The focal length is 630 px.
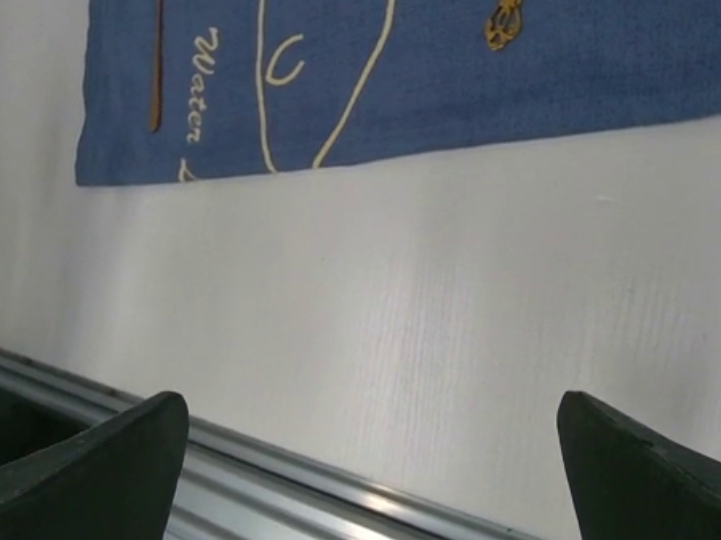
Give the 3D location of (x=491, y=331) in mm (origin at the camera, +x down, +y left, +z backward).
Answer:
(34, -71, -338)

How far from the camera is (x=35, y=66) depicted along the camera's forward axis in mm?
631

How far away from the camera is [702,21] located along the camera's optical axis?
0.29m

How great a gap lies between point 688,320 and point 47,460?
0.27 m

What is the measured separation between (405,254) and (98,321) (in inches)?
12.06

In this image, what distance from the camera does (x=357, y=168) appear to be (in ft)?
1.31

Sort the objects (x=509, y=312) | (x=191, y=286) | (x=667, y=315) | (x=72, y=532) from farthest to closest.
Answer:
(x=191, y=286), (x=509, y=312), (x=667, y=315), (x=72, y=532)

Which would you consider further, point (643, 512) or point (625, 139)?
point (625, 139)

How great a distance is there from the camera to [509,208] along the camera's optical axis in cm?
33.8

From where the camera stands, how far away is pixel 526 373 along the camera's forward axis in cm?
32.4

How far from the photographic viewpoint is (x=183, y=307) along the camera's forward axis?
0.48 metres

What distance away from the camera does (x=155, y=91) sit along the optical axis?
51.6 centimetres

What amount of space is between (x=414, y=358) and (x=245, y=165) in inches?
7.50

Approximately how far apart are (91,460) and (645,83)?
0.30m

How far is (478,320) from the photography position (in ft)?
1.12

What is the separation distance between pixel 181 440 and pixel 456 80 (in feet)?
0.92

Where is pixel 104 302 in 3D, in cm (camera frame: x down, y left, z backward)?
(2.8, 21.7, -53.9)

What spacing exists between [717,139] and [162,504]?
278 mm

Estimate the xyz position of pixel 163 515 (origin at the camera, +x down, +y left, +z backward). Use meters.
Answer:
(0.052, 0.042, -0.131)

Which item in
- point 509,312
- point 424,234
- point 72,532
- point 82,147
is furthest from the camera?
point 82,147

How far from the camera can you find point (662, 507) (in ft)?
0.30

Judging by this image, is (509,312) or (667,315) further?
(509,312)

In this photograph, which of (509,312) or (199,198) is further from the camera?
(199,198)
